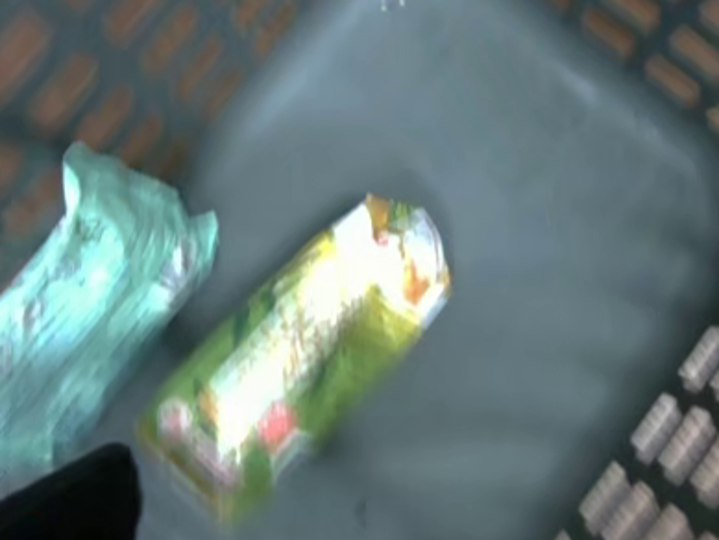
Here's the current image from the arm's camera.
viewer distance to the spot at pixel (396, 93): 0.280 metres
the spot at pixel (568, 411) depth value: 0.262 metres
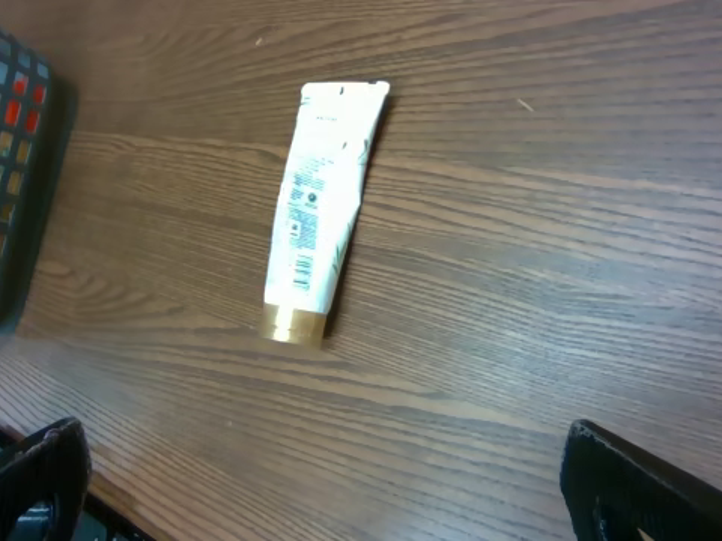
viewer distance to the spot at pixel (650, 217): 0.311 metres
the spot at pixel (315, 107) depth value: 0.393 metres
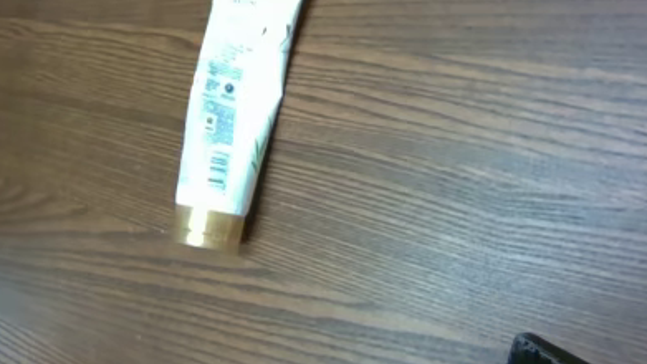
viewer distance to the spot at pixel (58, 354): 0.428 metres
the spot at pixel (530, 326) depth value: 0.319 metres
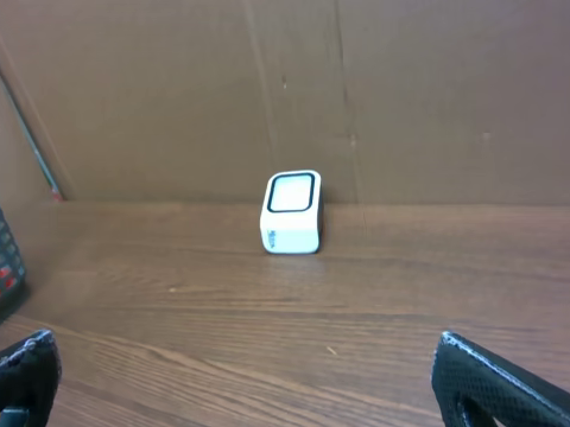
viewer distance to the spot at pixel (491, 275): 0.508 metres
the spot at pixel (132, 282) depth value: 0.622 metres
